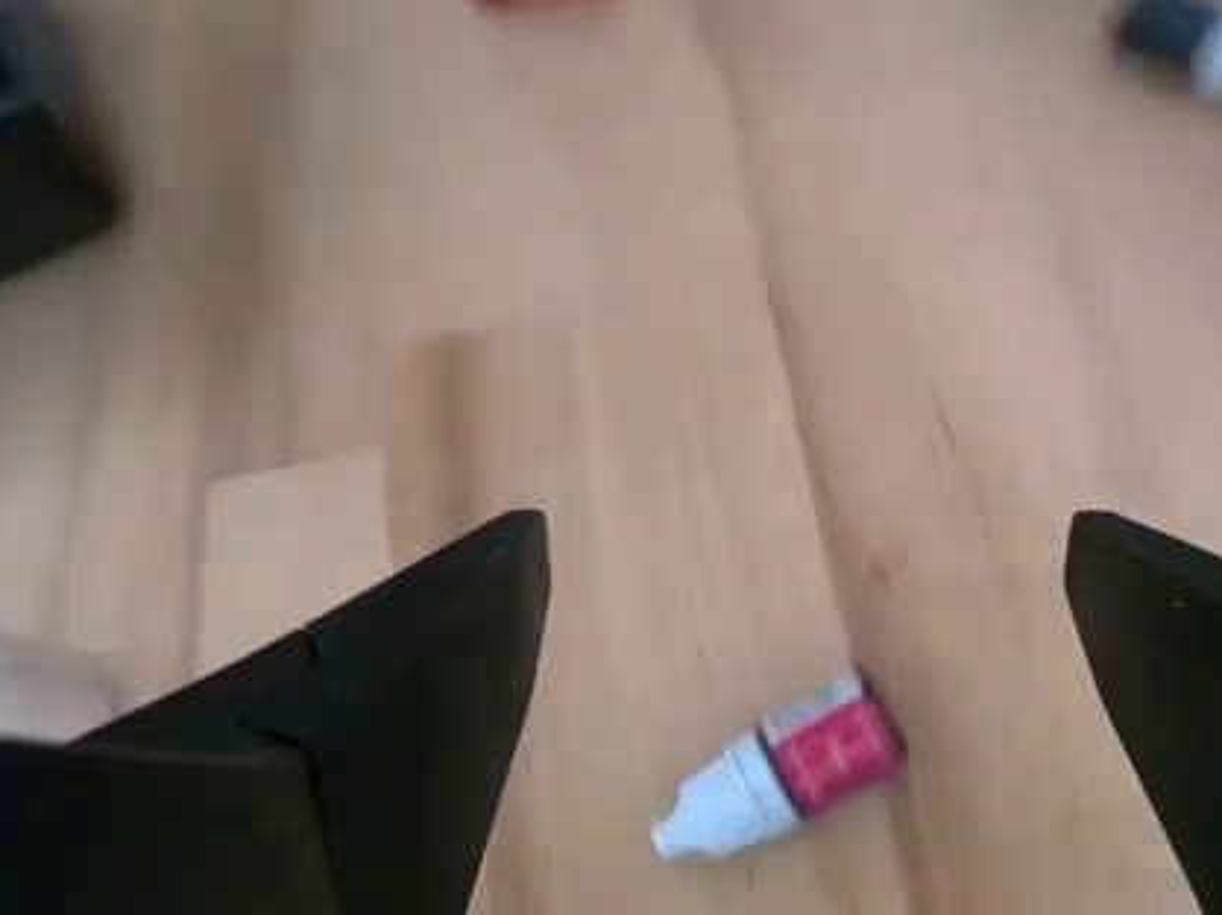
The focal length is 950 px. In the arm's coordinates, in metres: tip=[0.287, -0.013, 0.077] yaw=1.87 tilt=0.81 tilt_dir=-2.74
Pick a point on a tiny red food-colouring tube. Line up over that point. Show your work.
Tiny red food-colouring tube: pixel (783, 761)
Going straight down, the gripper lands at: (828, 678)
Gap right in the image ≈ -0.008 m
Gap up in the image ≈ -0.015 m
Image right, in the arm's axes = (cos(yaw), sin(yaw)) = (cos(1.87), sin(1.87)) = (-0.295, 0.956)
Image up, in the arm's axes = (-sin(yaw), cos(yaw)) = (-0.956, -0.295)
Move = gap right * image right + gap up * image up = -0.008 * (-0.295, 0.956) + (-0.015) * (-0.956, -0.295) = (0.017, -0.003) m
New position = tip + move = (0.287, -0.013) + (0.017, -0.003) = (0.304, -0.016) m
Distance to move = sqrt(0.017^2 + (-0.003)^2) = 0.017 m
Lined up before moving (within 0.02 m)? 0.017 < 0.02, so yes
